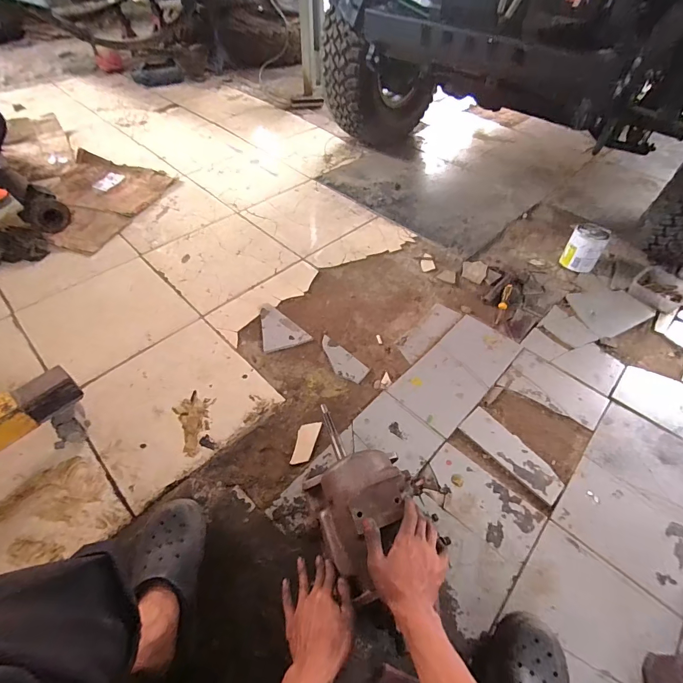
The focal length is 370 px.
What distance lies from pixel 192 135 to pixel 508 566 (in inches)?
87.73

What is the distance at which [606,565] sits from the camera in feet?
2.360

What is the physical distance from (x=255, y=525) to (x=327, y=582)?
25.1 cm

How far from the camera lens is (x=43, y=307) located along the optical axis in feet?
3.664

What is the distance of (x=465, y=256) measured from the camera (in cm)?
133.7

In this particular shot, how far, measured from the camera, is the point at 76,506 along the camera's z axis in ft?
2.535

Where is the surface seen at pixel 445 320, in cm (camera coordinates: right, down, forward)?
(31.7, -6.3, 113.5)

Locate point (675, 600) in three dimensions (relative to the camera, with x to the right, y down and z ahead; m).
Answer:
(0.612, 0.474, 0.683)

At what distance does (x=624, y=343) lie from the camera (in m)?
1.084

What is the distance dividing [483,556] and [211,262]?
114.4 cm

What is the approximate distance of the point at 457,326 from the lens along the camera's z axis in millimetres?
1106

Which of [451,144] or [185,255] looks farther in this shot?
[451,144]

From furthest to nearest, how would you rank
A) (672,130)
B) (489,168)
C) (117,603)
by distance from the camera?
(489,168) > (672,130) > (117,603)

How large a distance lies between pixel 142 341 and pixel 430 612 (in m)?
0.945

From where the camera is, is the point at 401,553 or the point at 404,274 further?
the point at 404,274

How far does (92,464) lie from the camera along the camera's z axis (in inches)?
32.14

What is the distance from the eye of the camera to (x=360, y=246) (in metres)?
1.348

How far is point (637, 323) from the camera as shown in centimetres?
111.7

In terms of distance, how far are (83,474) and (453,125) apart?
93.10 inches

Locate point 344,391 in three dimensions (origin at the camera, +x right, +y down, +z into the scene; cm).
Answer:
(0.8, 12.7, 94.8)

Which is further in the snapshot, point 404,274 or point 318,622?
point 404,274

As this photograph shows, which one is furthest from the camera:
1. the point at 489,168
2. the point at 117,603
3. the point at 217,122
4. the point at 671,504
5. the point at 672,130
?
the point at 217,122

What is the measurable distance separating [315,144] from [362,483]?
177.9 cm
